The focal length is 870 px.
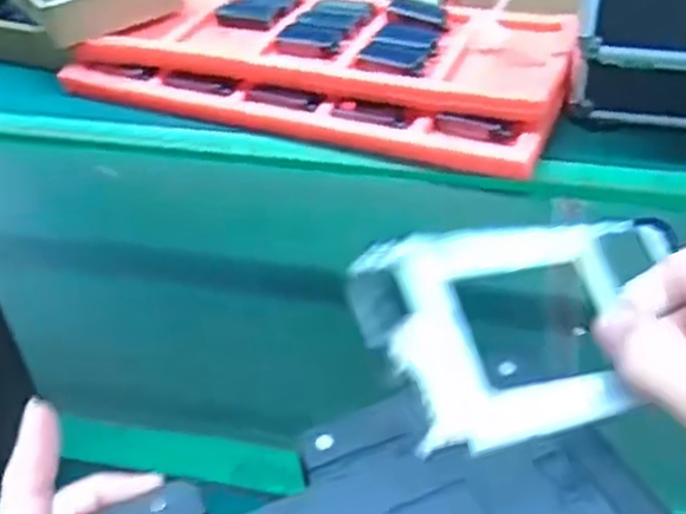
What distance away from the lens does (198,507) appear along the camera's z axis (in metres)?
0.315

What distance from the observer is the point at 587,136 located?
888mm

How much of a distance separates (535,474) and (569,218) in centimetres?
50.4

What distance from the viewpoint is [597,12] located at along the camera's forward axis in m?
0.800

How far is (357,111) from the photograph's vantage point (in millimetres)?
905

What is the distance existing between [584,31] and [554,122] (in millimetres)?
96

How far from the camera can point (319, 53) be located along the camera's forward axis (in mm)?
960

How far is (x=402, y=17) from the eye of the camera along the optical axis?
3.267 ft

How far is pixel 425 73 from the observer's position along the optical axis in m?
0.904

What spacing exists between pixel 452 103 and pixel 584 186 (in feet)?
0.540

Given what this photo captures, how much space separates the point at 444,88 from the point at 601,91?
162mm

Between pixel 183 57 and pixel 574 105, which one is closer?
pixel 574 105

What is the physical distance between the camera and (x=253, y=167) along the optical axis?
2.814 ft

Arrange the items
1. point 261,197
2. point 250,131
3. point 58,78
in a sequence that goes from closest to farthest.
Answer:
1. point 261,197
2. point 250,131
3. point 58,78

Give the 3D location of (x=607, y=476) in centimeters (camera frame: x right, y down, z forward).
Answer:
(9.8, 8.2, 31.8)

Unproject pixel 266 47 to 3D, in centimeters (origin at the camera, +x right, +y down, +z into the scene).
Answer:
(-8.5, -23.4, 97.1)

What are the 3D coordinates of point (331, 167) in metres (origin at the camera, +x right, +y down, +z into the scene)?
(-0.011, -0.087, 0.839)

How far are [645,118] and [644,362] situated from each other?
634mm

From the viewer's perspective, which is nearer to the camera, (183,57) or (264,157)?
(264,157)

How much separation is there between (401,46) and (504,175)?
210 mm

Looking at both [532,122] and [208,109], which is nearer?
[532,122]

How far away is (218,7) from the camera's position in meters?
1.059

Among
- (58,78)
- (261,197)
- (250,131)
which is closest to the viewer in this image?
(261,197)
